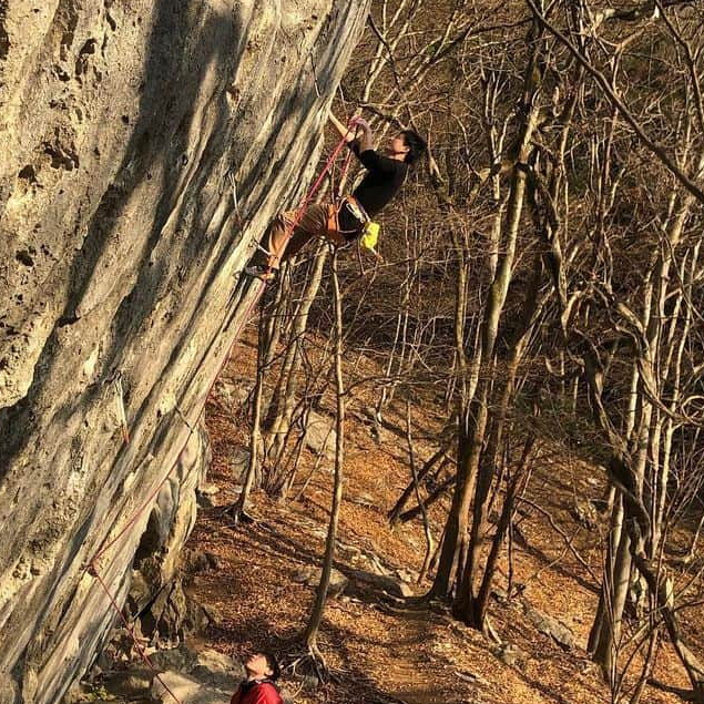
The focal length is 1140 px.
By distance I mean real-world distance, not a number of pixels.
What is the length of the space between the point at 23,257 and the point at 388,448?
749 inches

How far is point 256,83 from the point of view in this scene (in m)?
6.08

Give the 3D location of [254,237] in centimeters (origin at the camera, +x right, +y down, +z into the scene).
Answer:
(-65, -76, 754)

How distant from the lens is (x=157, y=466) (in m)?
8.25

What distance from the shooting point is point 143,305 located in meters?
5.84

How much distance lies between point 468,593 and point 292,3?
970cm

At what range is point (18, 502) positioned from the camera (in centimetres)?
524

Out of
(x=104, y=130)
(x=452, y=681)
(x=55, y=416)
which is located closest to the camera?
(x=104, y=130)

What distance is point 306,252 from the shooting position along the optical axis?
1777cm

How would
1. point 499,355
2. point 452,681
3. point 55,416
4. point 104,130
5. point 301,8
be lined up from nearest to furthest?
point 104,130
point 55,416
point 301,8
point 452,681
point 499,355

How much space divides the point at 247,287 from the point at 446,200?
223 inches

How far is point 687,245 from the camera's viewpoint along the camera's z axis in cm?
1450

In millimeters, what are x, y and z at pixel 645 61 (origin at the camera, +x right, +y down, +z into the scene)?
(4785, -4751, 19012)

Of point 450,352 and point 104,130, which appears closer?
point 104,130

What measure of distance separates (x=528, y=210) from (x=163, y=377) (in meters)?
11.6

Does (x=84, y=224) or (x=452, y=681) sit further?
(x=452, y=681)

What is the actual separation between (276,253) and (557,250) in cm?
432

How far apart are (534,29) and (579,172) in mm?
5359

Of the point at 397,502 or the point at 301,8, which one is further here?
the point at 397,502

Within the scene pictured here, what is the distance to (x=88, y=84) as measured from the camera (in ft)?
13.6

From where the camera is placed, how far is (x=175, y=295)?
634 centimetres

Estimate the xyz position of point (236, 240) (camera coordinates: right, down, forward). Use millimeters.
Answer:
(-718, -696, 7034)

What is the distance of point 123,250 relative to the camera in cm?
506
